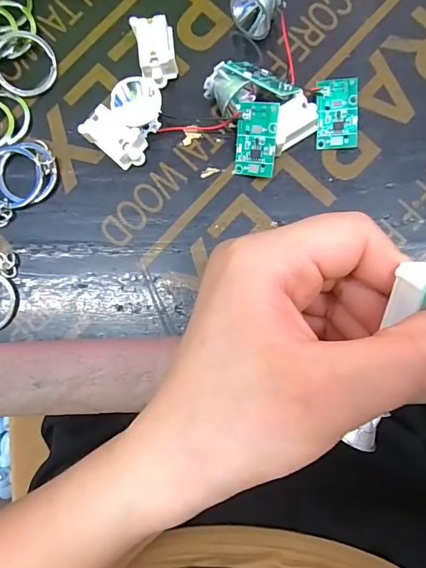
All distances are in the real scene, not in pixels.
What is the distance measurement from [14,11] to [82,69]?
0.042 meters

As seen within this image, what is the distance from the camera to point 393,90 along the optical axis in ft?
0.665

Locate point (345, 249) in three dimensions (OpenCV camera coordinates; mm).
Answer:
(43, -11, 131)

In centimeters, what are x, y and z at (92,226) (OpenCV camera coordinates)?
(-5.9, -2.8, 19.8)

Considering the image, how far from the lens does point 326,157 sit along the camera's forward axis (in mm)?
200

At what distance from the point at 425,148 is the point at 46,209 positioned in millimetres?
188

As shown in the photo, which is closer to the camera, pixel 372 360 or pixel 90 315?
pixel 372 360

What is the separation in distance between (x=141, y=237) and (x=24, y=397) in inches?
3.52

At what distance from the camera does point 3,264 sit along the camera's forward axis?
0.192 m

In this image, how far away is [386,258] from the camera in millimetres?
134

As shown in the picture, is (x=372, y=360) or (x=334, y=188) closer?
(x=372, y=360)

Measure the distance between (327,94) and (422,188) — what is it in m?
0.066

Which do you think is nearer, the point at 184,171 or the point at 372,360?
the point at 372,360

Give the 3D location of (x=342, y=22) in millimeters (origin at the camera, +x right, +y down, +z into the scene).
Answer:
(66, -133, 206)

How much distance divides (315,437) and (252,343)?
0.101ft

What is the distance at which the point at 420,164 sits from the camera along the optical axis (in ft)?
0.654

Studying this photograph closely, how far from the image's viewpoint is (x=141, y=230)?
0.197 metres

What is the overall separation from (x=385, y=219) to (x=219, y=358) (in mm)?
123

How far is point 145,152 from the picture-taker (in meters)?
0.198

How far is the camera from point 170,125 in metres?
0.202

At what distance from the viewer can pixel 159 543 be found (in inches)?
9.17
